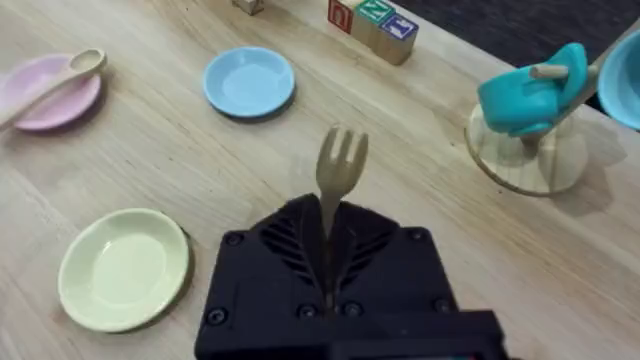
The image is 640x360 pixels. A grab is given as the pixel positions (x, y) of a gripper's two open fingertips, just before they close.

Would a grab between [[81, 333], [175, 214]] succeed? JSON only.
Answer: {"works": true}

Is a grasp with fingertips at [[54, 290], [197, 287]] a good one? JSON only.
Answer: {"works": true}

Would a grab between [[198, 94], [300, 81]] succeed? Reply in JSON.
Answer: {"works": true}

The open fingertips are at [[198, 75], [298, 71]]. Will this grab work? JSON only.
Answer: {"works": true}

